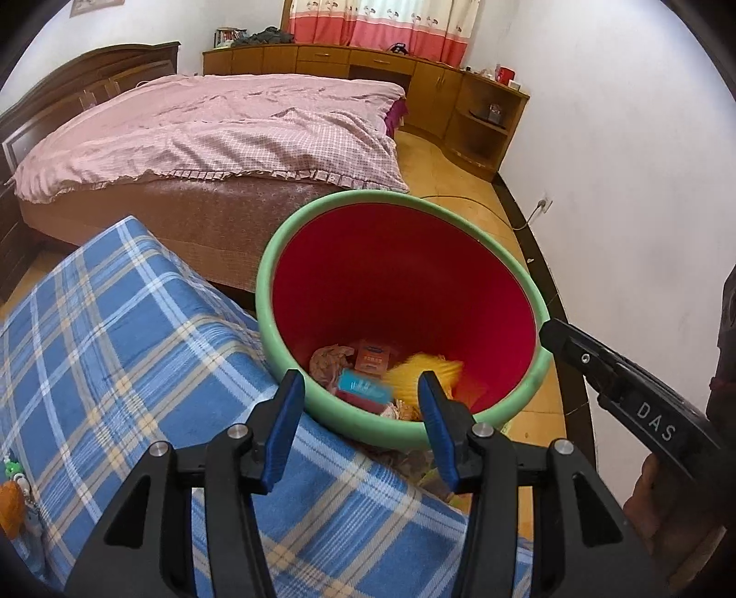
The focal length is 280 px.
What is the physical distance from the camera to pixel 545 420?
2.499 ft

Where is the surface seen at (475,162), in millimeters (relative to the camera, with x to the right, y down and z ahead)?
(868, -1114, 1889)

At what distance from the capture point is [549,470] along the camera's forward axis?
5.8 centimetres

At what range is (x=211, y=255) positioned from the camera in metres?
0.636

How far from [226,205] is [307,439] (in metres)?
0.558

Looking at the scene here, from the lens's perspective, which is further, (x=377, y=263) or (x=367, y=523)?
(x=377, y=263)

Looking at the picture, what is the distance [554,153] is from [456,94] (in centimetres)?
126.9

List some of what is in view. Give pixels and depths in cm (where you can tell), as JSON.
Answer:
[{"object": "plaid blanket", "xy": [114, 345]}, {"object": "pink quilt", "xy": [221, 128], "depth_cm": 54.9}, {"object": "orange box", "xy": [375, 359], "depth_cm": 39.6}, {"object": "blue packet", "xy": [366, 385], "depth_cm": 34.3}]

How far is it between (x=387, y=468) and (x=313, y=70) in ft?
9.969

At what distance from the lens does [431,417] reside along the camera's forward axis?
9.6cm

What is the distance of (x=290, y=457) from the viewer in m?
0.140

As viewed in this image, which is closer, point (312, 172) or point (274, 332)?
point (274, 332)

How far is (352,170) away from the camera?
0.514m

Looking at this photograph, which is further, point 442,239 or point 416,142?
point 416,142

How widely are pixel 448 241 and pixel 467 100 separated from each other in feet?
7.503

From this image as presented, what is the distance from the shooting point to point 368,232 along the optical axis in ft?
0.969

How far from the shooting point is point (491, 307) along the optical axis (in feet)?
0.922

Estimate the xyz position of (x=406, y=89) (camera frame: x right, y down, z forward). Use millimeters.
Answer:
(389, -2018, 2070)
